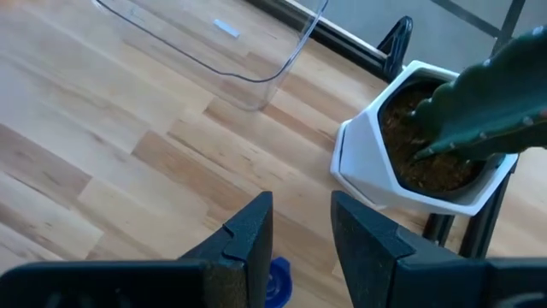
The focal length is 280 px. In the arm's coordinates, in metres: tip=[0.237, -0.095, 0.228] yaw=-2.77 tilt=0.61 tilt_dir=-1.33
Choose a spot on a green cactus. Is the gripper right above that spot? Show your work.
Green cactus: pixel (487, 107)
Where the gripper would land: (269, 216)
Offset right in the picture: about 0.121 m
Offset up in the picture: about 0.060 m
Picture right, in the arm's axes = (cos(yaw), sin(yaw)) = (cos(-2.77), sin(-2.77)) = (-0.932, -0.363)
Picture up, in the arm's axes = (-sin(yaw), cos(yaw)) = (0.363, -0.932)
Move = offset right * picture right + offset up * picture up = 0.121 * (-0.932, -0.363) + 0.060 * (0.363, -0.932) = (-0.091, -0.100) m
Goal = tip + move = (0.237, -0.095) + (-0.091, -0.100) = (0.146, -0.195) m
Length of the move = sqrt((-0.091)^2 + (-0.100)^2) = 0.135 m
Lined up (within 0.02 m)? 0.135 >= 0.02, so no
